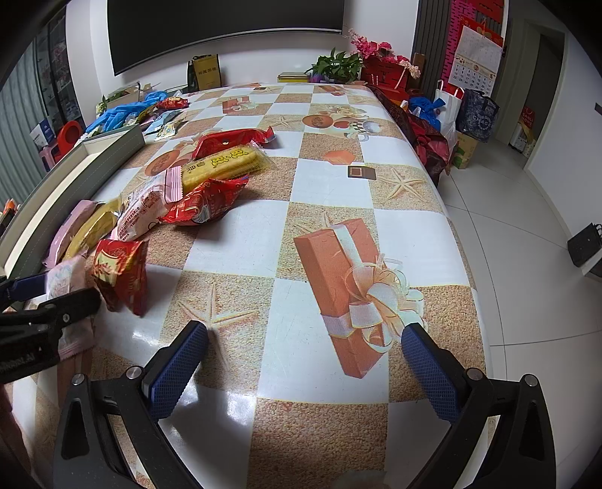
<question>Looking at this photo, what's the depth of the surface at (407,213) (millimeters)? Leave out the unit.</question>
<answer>161</answer>
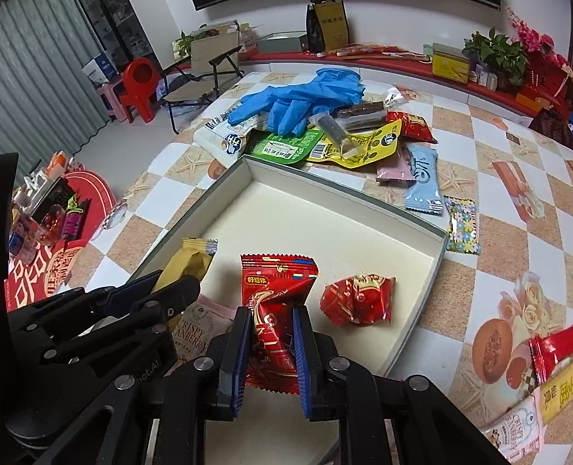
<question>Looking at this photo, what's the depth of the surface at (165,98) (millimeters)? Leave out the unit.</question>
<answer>1292</answer>
